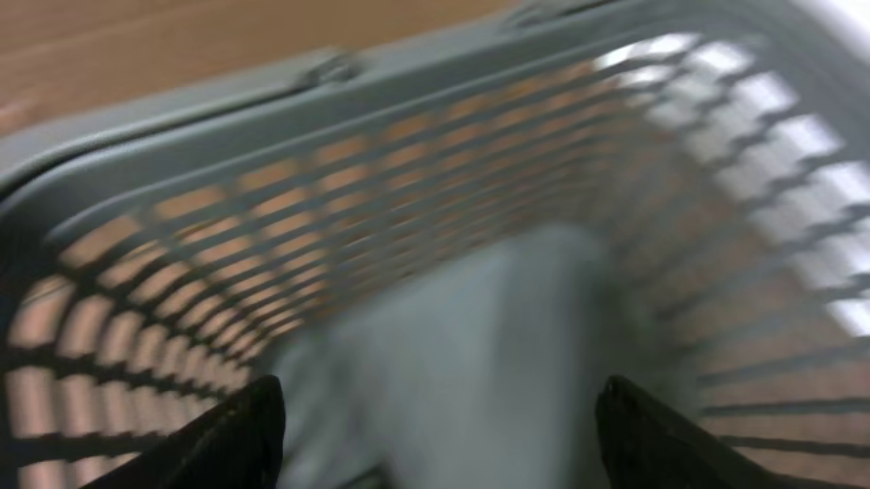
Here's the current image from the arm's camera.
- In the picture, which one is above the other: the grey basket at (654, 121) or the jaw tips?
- In the picture, the grey basket at (654, 121) is above the jaw tips.
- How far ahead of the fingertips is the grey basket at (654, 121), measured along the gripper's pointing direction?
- 26.2cm more.
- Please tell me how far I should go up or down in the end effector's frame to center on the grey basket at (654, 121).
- Looks like 1.2cm up.
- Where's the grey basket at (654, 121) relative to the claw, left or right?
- Right for the grey basket at (654, 121).
